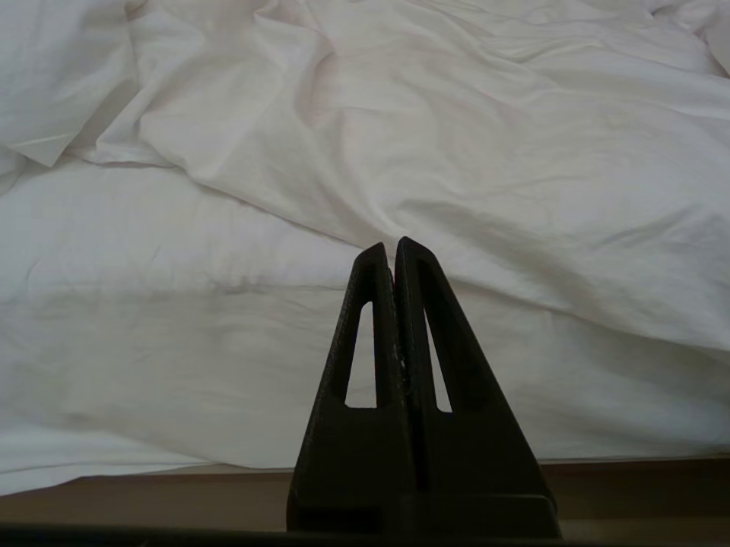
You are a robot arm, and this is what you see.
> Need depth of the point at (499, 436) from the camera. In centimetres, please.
In this image, the depth of the point at (499, 436) is roughly 8.2 centimetres.
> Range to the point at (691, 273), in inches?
The range from the camera to the point at (691, 273) is 14.1 inches.
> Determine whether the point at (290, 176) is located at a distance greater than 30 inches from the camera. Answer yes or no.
no
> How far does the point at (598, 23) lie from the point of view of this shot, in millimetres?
Seen from the camera, the point at (598, 23) lies at a depth of 540 millimetres.
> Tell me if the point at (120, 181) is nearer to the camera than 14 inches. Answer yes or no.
no
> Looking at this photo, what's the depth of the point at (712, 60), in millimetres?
The point at (712, 60) has a depth from the camera of 506 millimetres.
